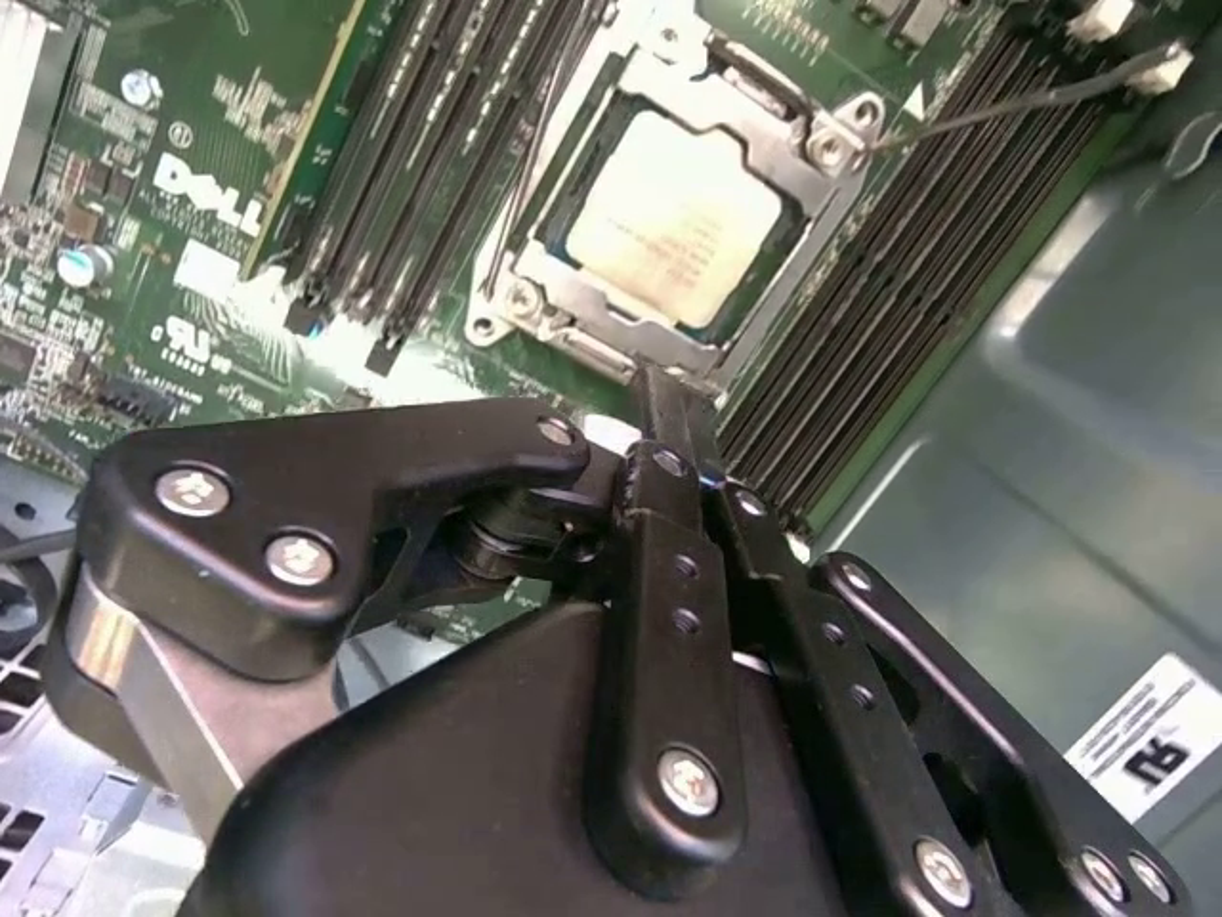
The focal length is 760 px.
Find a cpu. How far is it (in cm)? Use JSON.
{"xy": [669, 218], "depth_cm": 18.6}
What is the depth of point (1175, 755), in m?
0.122
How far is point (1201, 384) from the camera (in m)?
0.149
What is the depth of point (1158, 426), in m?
0.153
